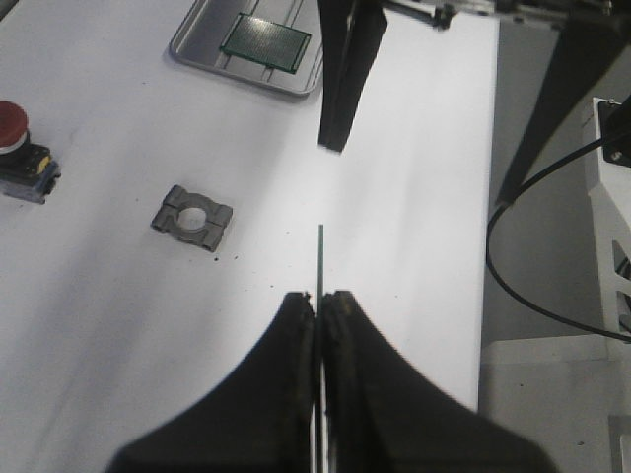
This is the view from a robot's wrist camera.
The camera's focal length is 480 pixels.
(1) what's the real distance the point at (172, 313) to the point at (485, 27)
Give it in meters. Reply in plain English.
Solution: Going straight from the point at (172, 313) to the point at (485, 27) covers 0.470 m.
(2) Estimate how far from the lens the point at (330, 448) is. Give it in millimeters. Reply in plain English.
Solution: The point at (330, 448) appears at a camera distance of 95 mm.
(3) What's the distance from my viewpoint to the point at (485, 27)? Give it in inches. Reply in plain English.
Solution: In this image, the depth of the point at (485, 27) is roughly 22.3 in.
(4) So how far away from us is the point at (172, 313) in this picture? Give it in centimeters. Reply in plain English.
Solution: The camera is separated from the point at (172, 313) by 35.0 cm.
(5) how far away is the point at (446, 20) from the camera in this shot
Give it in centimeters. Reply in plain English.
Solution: The depth of the point at (446, 20) is 22.2 cm.
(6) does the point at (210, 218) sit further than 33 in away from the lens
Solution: No
